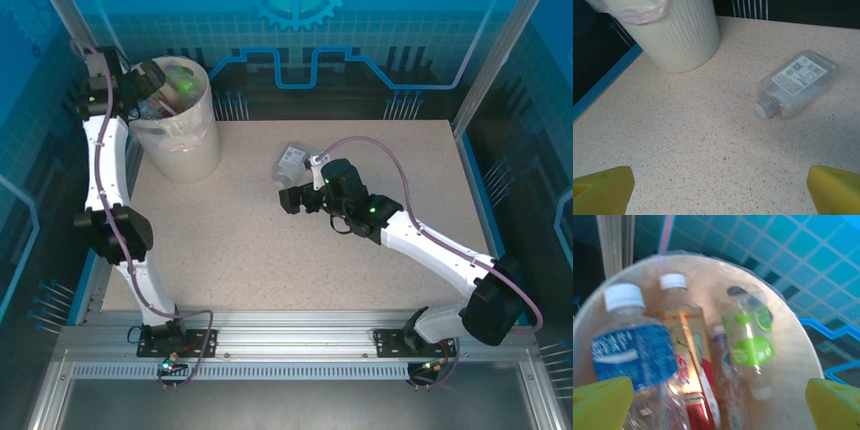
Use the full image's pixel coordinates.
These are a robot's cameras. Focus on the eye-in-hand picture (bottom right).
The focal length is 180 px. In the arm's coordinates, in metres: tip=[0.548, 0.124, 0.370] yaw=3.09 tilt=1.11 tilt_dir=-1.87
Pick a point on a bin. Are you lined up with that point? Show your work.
Bin: pixel (788, 349)
Going straight down, the gripper lands at: (674, 407)
Gap right in the picture ≈ 0.149 m
Gap up in the picture ≈ 0.083 m
Picture right, in the arm's axes = (cos(yaw), sin(yaw)) = (cos(3.09), sin(3.09)) = (-0.999, 0.052)
Picture up, in the arm's axes = (-sin(yaw), cos(yaw)) = (-0.052, -0.999)
Move = gap right × picture right + gap up × picture up = 0.149 × (-0.999, 0.052) + 0.083 × (-0.052, -0.999) = (-0.153, -0.075) m
Target = tip + move = (0.548, 0.124) + (-0.153, -0.075) = (0.395, 0.049) m
Length of the move = √((-0.153)² + (-0.075)²) = 0.170 m
Lined up (within 0.02 m)? 0.170 ≥ 0.02, so no
